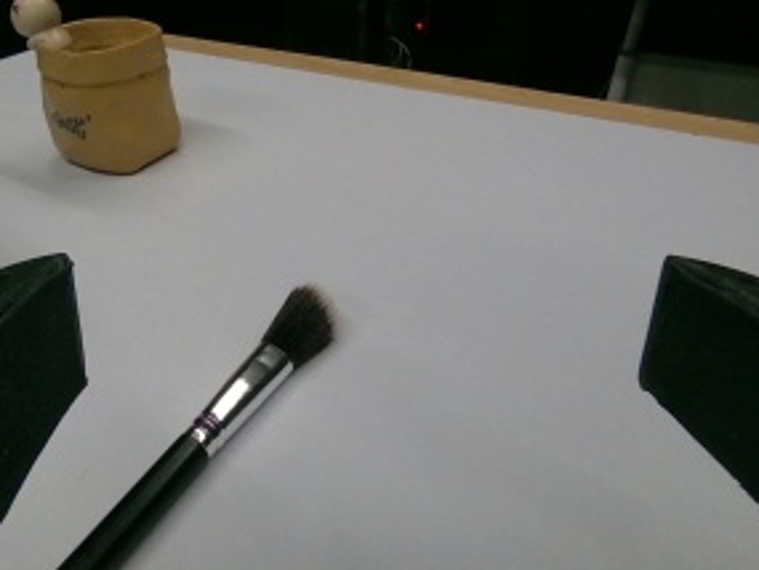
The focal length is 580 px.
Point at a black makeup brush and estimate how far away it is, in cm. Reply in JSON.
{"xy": [259, 374], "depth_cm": 20.2}
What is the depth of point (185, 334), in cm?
23.7
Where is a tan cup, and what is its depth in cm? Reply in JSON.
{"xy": [107, 97], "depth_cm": 33.0}
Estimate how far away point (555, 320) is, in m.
0.232
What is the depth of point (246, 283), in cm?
26.3
